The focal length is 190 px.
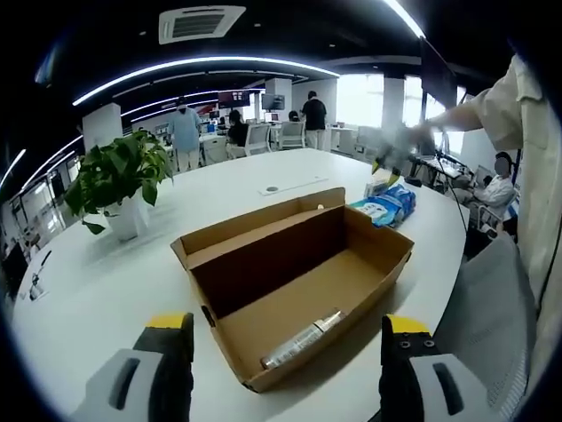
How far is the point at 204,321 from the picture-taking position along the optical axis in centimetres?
22.8

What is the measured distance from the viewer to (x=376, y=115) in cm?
382.5

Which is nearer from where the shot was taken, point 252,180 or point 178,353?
point 178,353

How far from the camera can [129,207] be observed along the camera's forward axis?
380 millimetres

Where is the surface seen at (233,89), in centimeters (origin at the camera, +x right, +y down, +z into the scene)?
(-163.8, -414.9, 522.6)

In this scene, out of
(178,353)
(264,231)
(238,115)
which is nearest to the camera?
(178,353)

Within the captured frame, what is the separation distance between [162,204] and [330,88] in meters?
5.724

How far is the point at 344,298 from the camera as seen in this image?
25.5 cm

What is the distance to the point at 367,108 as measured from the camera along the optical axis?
156.02 inches

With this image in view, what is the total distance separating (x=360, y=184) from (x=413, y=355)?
0.714 m

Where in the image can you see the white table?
(85, 282)

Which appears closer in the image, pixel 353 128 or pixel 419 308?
pixel 419 308

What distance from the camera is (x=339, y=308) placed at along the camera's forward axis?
239 mm

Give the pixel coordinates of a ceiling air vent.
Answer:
(199, 22)

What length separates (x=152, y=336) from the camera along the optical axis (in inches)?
2.46

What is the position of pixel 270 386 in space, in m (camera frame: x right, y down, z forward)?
(-0.015, 0.198, 0.144)

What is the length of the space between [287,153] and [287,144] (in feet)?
7.477

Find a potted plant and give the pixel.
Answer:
(117, 181)

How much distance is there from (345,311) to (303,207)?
0.277 m

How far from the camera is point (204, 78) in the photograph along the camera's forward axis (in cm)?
409.1
